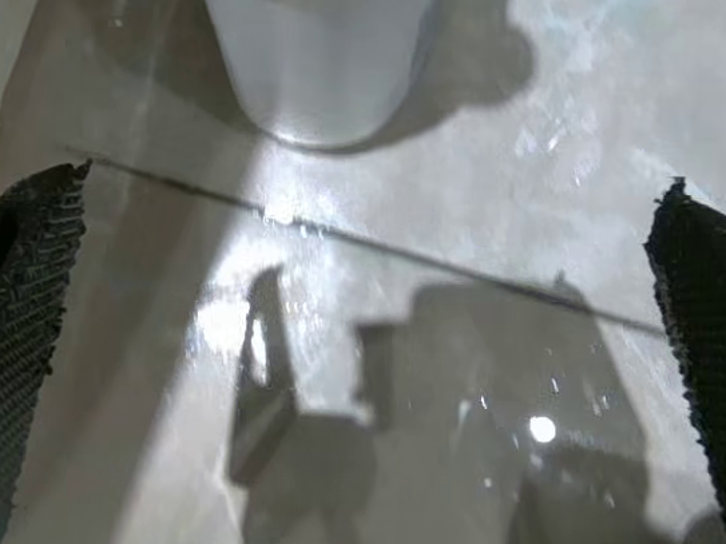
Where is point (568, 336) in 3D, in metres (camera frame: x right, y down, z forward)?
(0.058, 0.018, 0.256)

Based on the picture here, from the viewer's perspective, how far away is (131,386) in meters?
0.250

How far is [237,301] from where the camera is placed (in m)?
0.252

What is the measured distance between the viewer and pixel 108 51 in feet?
0.833

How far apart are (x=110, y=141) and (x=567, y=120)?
137 millimetres

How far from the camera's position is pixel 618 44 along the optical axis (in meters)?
0.263

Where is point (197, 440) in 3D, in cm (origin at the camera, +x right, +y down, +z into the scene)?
(-5.0, 4.9, 25.0)

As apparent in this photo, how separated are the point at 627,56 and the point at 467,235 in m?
0.073

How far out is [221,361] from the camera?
0.251 meters

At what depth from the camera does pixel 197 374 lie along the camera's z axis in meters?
0.251

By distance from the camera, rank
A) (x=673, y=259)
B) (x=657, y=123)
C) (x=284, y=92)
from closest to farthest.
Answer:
(x=673, y=259)
(x=284, y=92)
(x=657, y=123)

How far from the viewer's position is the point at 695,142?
0.263m

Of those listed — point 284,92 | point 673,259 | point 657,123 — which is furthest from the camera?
point 657,123

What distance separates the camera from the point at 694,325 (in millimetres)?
110

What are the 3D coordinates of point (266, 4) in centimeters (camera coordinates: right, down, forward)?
(-1.9, -5.2, 16.2)

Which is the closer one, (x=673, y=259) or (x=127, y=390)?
(x=673, y=259)

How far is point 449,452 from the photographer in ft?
0.829

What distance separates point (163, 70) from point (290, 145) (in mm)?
45

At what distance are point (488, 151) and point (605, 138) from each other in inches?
1.37

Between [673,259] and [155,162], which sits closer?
[673,259]

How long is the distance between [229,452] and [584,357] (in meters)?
0.107

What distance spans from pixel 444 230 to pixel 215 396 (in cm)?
8.3

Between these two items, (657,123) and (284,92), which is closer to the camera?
(284,92)
